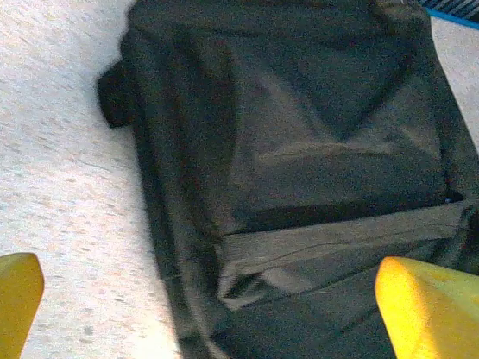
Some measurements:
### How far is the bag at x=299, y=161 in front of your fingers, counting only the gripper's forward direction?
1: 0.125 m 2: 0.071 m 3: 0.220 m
1

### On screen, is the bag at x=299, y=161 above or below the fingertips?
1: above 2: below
1

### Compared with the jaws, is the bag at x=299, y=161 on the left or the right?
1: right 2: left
1

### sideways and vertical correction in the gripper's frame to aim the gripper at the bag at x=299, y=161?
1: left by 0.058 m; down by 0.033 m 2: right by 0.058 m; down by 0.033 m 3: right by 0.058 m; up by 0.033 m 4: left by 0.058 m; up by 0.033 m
2

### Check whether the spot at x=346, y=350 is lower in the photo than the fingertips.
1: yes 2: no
1

